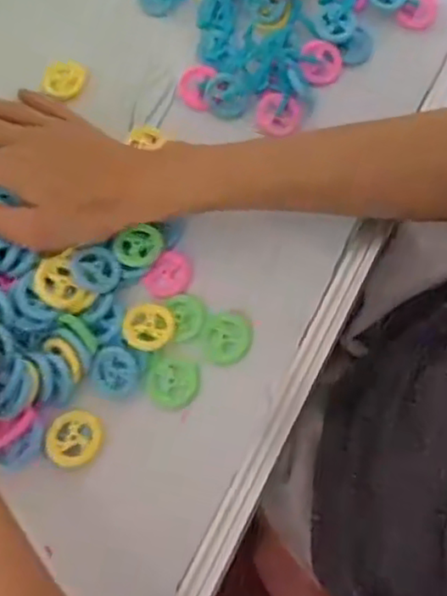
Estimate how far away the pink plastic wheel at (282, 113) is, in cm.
44.0
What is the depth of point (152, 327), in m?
0.382
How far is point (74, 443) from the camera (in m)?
0.361
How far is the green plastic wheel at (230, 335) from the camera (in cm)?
38.6
